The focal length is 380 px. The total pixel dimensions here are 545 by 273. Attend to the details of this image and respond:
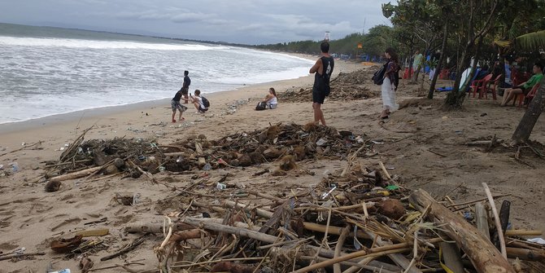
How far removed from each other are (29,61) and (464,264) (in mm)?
23320

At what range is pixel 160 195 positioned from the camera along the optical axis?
14.5ft

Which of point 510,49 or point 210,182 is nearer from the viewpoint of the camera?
point 210,182

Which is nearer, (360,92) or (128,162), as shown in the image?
(128,162)

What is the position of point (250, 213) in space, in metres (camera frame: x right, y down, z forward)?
(-0.17, 0.57, 2.81)

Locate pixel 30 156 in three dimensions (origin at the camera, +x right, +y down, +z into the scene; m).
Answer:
(-4.28, 0.36, 6.72)

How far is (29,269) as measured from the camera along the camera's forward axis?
298 centimetres

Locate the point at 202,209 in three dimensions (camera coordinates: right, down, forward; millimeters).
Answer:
(-681, 708, 3672)

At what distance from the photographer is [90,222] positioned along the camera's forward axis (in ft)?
12.5

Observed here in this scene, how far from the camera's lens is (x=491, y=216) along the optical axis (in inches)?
96.0

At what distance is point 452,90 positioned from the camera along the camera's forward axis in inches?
331

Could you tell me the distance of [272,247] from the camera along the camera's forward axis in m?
2.26

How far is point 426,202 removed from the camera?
248 cm

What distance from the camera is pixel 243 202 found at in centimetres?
378

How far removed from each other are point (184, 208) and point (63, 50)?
30.0 meters

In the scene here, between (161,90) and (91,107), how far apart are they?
4.76 m

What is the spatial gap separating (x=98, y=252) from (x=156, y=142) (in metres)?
4.43

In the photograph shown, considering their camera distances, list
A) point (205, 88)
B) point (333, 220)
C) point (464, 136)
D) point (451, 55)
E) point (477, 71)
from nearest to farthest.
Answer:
point (333, 220)
point (464, 136)
point (477, 71)
point (205, 88)
point (451, 55)

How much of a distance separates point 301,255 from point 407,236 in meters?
0.60

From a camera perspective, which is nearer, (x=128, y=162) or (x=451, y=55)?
(x=128, y=162)

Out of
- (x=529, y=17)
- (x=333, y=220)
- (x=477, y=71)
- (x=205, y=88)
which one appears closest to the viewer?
(x=333, y=220)

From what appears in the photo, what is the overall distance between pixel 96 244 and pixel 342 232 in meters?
2.19

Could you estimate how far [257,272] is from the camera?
2197 mm
